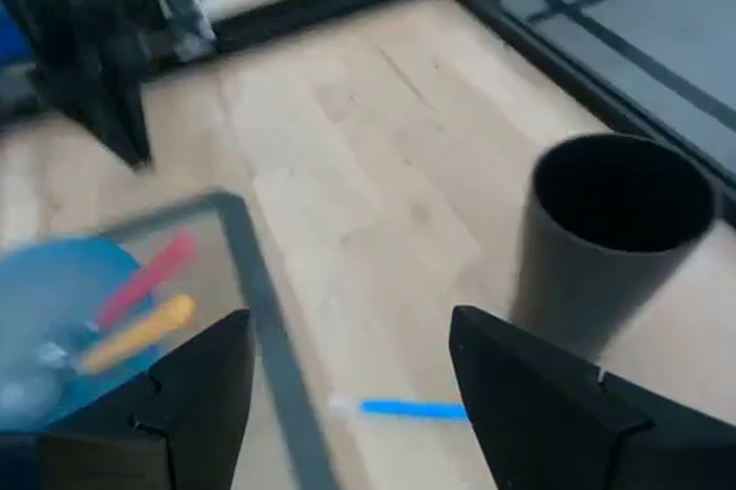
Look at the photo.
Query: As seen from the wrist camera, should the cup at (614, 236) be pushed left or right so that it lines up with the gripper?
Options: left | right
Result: left
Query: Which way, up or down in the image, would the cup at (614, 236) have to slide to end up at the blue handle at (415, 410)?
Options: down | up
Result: down
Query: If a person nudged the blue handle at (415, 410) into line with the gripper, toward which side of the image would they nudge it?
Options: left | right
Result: left
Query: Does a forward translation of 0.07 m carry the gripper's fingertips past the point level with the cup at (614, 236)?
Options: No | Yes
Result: No
